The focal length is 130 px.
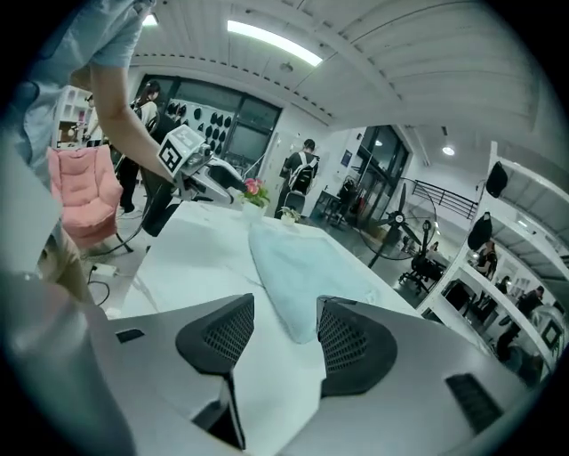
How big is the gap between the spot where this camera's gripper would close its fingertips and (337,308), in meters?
0.050

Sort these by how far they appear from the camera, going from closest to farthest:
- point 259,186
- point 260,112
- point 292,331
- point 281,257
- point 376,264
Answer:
point 292,331 → point 281,257 → point 259,186 → point 376,264 → point 260,112

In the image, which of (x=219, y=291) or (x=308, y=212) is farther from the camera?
(x=308, y=212)

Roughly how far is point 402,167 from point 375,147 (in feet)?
7.584

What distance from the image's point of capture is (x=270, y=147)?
259.6cm

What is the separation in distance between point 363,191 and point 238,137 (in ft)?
14.339

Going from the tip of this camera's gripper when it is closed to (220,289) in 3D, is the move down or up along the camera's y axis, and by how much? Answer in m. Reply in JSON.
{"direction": "down", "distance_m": 0.041}

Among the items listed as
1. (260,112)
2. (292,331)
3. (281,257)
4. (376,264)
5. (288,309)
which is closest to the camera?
(292,331)

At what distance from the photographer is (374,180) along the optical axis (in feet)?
14.618

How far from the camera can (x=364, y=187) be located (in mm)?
4381

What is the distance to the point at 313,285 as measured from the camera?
0.291m

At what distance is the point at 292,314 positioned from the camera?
199 mm

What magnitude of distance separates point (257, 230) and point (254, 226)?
0.076ft

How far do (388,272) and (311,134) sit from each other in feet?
11.080

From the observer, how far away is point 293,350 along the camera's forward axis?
0.473 feet

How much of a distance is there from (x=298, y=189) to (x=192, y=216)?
1.838 metres

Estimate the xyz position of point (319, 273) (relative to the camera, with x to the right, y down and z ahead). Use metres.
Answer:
(0.091, 0.115, 0.341)

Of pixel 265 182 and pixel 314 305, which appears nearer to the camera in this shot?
pixel 314 305

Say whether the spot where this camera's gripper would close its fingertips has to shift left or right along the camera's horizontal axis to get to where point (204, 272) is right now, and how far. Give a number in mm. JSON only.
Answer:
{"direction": "left", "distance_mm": 130}

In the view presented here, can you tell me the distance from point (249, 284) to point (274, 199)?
2.779 m

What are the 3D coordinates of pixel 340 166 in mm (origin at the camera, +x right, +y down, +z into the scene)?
(1545, -1809, 3423)

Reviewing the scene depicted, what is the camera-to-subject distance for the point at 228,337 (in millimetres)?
73

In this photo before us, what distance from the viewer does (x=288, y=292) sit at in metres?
0.243

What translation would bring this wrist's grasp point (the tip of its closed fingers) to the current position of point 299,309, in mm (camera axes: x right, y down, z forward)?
(31, 85, 108)

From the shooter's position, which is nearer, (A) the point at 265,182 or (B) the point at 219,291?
(B) the point at 219,291

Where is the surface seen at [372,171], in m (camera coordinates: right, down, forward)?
(3.215, -2.181, 4.241)

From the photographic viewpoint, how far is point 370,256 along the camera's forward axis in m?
2.336
